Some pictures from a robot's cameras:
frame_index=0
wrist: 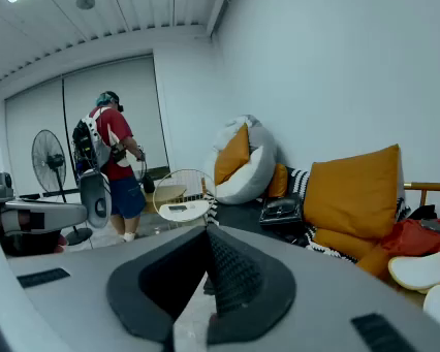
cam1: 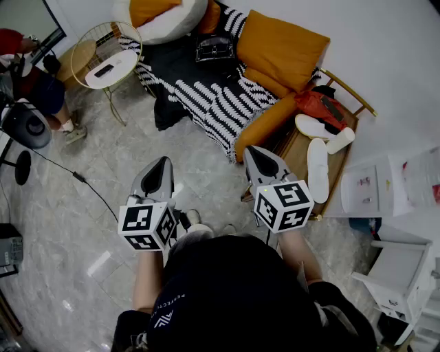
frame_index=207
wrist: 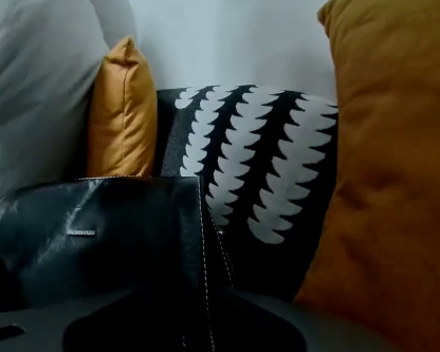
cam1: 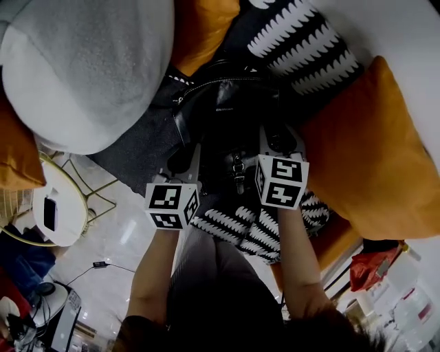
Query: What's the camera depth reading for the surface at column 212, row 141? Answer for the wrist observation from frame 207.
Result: Roughly 21 centimeters.
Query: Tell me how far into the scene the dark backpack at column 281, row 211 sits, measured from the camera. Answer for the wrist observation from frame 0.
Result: Roughly 96 centimeters.
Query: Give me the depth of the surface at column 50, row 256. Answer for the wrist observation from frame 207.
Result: Roughly 8 centimeters.
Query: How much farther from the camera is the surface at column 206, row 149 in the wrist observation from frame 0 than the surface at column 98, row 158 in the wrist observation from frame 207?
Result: 215 centimeters.
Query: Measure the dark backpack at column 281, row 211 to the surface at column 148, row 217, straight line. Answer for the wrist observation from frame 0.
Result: Roughly 197 centimeters.
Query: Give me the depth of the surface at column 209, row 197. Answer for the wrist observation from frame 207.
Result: Roughly 21 centimeters.
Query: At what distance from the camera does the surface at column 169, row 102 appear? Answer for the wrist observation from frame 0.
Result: Roughly 210 centimeters.
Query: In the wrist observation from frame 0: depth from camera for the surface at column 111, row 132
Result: Roughly 107 centimeters.
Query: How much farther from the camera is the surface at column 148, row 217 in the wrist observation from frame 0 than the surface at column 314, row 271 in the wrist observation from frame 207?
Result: 216 centimeters.
